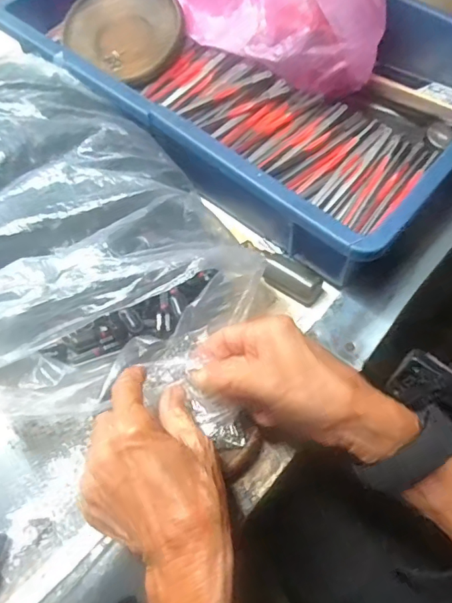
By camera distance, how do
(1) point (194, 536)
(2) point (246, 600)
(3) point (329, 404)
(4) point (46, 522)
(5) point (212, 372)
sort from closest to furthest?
(1) point (194, 536) < (3) point (329, 404) < (5) point (212, 372) < (4) point (46, 522) < (2) point (246, 600)

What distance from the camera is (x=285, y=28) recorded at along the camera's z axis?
438mm

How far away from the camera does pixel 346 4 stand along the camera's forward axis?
0.429 metres

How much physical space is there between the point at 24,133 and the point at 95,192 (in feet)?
0.290

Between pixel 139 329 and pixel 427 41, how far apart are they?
0.414 m

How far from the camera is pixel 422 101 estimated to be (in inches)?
19.08

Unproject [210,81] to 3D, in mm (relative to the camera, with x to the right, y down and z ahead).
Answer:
(-13, -195, 462)

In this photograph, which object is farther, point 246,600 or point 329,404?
point 246,600

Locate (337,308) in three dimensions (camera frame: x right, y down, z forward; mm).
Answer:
(93, 7, 393)

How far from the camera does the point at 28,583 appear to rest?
0.953 ft

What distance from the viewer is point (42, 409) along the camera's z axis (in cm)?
31.4

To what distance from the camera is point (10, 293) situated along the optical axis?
287 mm

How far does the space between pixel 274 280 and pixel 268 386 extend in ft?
0.509

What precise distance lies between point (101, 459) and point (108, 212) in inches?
8.42

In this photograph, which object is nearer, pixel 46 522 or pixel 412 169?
pixel 46 522

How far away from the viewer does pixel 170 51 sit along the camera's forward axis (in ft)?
1.614

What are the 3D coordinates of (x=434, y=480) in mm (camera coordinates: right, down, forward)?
(122, 104, 258)

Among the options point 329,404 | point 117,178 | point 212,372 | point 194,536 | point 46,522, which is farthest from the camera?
point 117,178

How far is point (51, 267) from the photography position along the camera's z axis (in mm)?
303

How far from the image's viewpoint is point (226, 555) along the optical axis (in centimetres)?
22.4

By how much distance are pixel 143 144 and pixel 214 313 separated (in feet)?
0.511

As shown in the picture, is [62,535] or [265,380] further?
[62,535]

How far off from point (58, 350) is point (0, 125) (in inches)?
6.96
